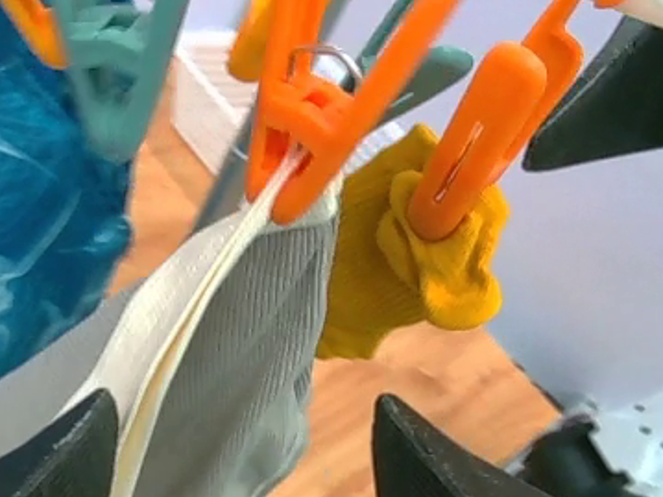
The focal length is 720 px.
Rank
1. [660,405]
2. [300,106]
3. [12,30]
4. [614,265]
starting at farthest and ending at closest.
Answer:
[614,265], [660,405], [12,30], [300,106]

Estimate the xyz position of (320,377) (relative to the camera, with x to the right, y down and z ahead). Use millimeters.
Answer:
(-12, 128, 706)

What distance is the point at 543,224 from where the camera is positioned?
3.054 ft

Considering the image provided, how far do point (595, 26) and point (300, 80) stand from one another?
805mm

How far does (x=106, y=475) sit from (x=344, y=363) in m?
0.62

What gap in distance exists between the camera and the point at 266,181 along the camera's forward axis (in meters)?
0.14

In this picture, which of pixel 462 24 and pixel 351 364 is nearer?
pixel 351 364

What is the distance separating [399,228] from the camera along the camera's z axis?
0.21 meters

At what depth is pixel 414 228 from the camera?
20.4cm

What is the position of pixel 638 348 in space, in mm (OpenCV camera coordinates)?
(361, 120, 890)

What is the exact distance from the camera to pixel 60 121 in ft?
1.01

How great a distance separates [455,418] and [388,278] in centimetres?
59.0

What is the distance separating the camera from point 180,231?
0.75 meters

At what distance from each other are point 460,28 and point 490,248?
0.81 m

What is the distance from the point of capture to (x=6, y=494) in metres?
0.09

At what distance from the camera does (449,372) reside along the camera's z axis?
82.7 cm

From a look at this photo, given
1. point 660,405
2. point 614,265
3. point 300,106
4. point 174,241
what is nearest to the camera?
point 300,106

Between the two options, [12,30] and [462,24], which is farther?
[462,24]

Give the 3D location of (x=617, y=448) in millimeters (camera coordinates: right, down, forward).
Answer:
(221, 156, 573)

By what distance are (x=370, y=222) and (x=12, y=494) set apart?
15.3cm

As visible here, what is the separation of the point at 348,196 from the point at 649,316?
746mm

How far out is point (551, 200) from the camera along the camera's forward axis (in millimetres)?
920

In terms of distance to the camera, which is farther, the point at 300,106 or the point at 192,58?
the point at 192,58
